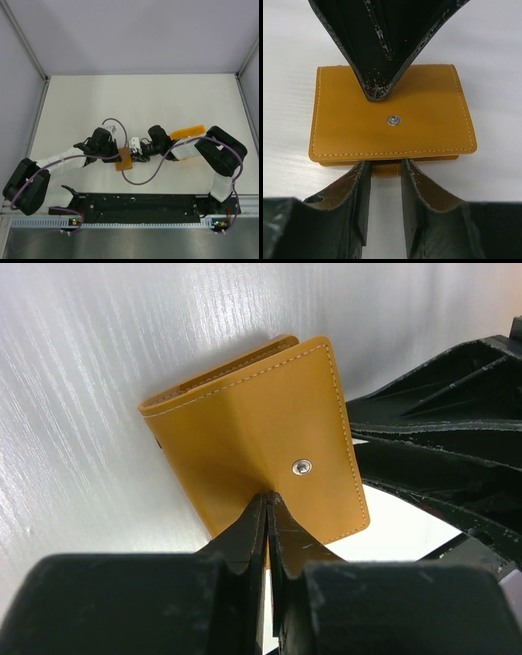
is the point at (149, 431) behind the point at (194, 558) depth-wise Yep
Of the two, the metal snap stud at pixel (302, 468) and the point at (33, 317), which is closest to the camera? Reply in plain English. Looks like the point at (33, 317).
ok so the point at (154, 499) and the point at (438, 523), which one is further away from the camera in this shot
Reply in plain English. The point at (438, 523) is the more distant one.
What depth would a depth sensor at the camera report for the point at (30, 506)? No need to be exact. Reply in plain English. Depth: 5 inches.
please estimate depth for the point at (149, 345)
No need to be exact. Reply in plain English. I'd say 5 inches.
